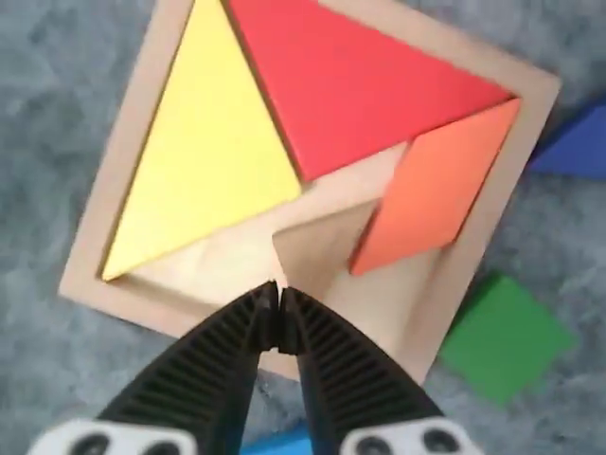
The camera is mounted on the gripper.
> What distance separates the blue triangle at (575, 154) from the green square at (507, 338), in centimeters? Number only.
6.3
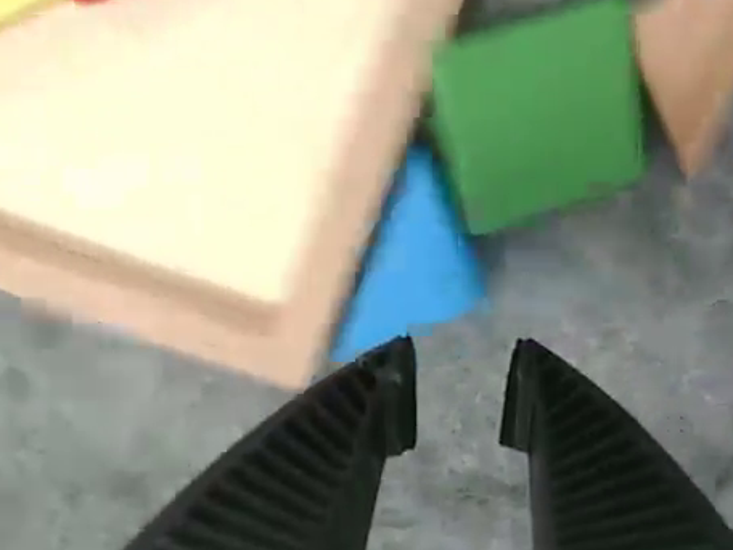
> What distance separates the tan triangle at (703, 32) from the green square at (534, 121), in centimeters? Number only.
3.3
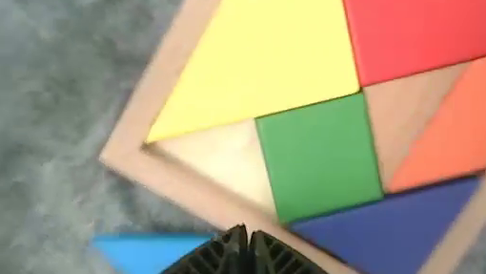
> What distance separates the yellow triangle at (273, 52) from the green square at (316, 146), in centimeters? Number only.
3.5
